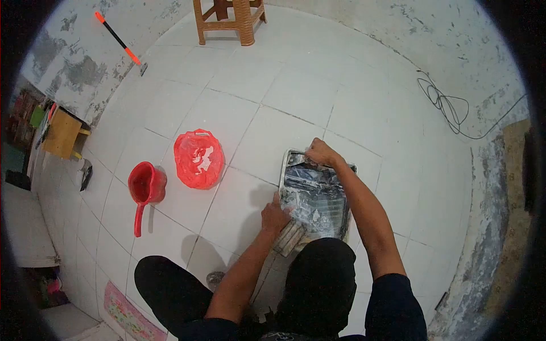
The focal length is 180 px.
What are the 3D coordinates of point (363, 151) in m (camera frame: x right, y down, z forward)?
(0.414, -0.086, 0.693)

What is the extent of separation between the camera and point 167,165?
0.662 m

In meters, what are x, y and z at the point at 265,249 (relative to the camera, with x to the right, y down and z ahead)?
(-0.011, 0.202, 0.423)

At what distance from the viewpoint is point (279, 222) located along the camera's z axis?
523mm

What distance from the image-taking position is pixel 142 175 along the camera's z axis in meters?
0.512

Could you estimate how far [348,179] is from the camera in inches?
16.21

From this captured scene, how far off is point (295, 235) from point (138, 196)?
57.8 centimetres

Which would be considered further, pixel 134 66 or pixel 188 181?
pixel 134 66

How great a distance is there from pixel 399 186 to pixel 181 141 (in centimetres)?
96.7

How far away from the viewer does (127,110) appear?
0.729 meters

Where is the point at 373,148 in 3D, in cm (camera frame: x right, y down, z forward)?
(47.3, -10.3, 69.6)

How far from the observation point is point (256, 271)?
0.366 meters

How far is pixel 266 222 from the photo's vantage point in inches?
21.14

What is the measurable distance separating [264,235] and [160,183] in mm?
447

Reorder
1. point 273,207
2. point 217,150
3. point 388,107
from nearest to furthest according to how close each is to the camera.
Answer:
1. point 273,207
2. point 217,150
3. point 388,107

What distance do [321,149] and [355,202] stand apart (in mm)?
181

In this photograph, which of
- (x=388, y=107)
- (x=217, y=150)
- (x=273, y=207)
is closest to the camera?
(x=273, y=207)

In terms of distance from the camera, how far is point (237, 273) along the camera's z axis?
1.082 feet

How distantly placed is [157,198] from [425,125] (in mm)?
1444

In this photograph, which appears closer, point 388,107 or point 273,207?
point 273,207

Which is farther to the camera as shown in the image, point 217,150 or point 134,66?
point 134,66

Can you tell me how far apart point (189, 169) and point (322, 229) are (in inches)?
20.61

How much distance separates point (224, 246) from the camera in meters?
0.599
